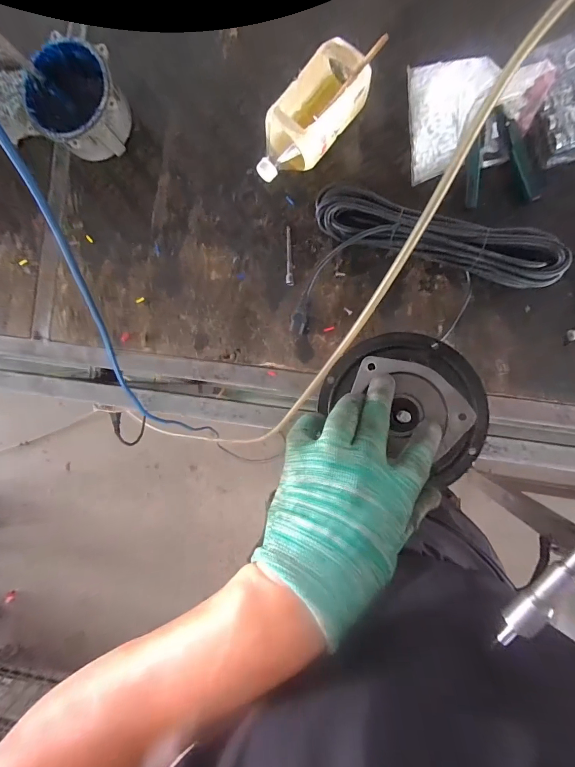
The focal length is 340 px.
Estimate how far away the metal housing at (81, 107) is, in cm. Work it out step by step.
Opposite edges: (77, 37), (77, 157)
Real size ≈ 19.9 cm
Size in the image = 157 − 37 = 120 px
Distance = focal length × real size ÷ size in the image = 340 × 19.9 ÷ 120 = 56.4 cm
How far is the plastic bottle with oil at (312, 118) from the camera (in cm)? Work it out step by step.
Opposite edges: (362, 53), (260, 178)
Real size ≈ 25.3 cm
Size in the image = √((362 − 260)² + (178 − 53)²) = 161 px
Distance = focal length × real size ÷ size in the image = 340 × 25.3 ÷ 161 = 53.4 cm
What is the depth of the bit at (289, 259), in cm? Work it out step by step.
Opposite edges: (287, 226), (290, 286)
Real size ≈ 10.1 cm
Size in the image = √((290 − 287)² + (286 − 226)²) = 60 px
Distance = focal length × real size ÷ size in the image = 340 × 10.1 ÷ 60 = 57.2 cm
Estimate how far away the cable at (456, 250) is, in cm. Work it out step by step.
Opposite edges: (293, 313), (572, 257)
Real size ≈ 43.9 cm
Size in the image = √((572 − 293)² + (313 − 257)²) = 285 px
Distance = focal length × real size ÷ size in the image = 340 × 43.9 ÷ 285 = 52.4 cm
